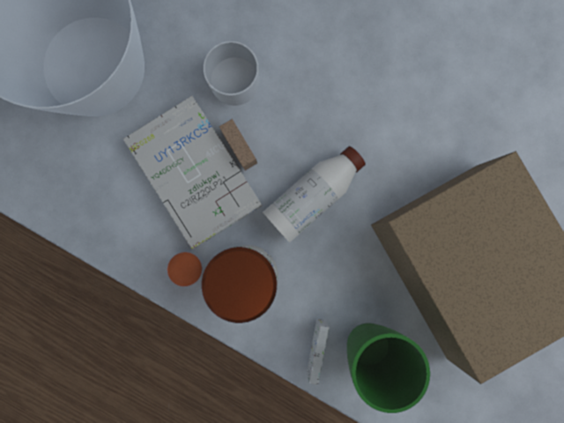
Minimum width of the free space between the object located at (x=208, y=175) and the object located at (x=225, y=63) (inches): 1
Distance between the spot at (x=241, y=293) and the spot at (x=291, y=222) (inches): 4
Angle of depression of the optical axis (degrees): 87
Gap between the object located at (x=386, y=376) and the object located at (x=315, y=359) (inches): 1
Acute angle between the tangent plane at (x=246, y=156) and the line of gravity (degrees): 90
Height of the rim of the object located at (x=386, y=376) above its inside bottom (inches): 4
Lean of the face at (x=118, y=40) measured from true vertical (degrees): 90
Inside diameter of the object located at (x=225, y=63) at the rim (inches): 2
